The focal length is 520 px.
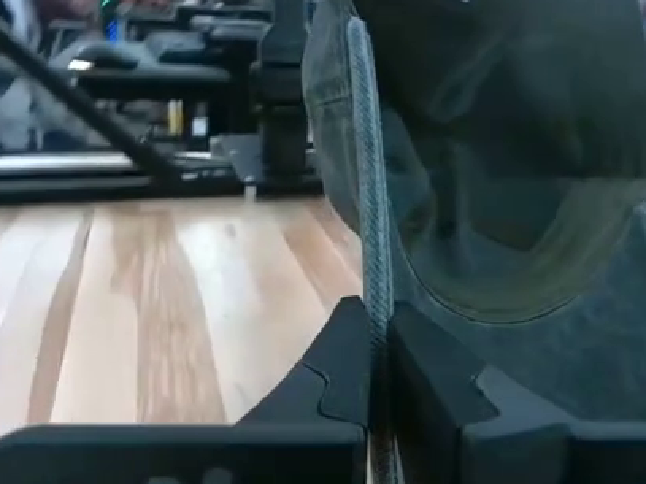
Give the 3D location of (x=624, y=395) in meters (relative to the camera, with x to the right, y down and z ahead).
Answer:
(0.093, 0.047, 0.158)

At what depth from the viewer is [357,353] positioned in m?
0.079

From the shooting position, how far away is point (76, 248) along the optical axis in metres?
0.460

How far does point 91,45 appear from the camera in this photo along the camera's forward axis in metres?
1.047

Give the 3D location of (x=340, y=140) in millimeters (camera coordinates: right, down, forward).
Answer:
(4, -24, 122)

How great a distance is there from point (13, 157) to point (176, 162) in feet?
0.707

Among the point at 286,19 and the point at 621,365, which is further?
the point at 286,19

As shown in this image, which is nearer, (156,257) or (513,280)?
(513,280)

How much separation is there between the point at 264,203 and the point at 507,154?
0.435 meters

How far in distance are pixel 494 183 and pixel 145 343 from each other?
26.0cm

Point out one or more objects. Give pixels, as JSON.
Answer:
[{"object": "hat", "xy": [515, 129]}]

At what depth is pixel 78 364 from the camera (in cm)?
32.0

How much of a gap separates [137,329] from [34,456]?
342 mm

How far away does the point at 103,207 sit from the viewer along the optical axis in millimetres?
546

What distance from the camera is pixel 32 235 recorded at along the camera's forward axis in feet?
1.564

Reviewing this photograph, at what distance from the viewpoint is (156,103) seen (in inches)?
41.52

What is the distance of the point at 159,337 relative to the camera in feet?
1.149

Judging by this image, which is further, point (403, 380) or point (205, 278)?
point (205, 278)
